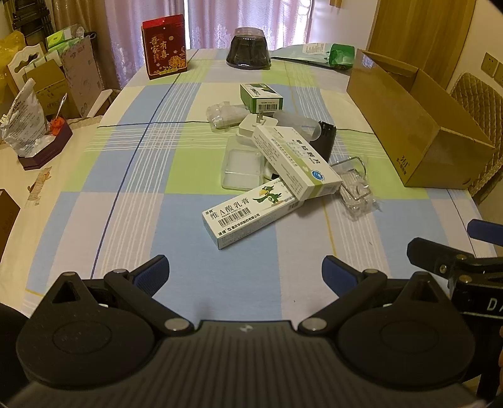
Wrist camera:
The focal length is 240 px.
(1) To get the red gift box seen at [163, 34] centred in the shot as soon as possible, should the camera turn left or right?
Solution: Left.
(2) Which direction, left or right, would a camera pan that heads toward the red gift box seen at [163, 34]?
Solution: Left.
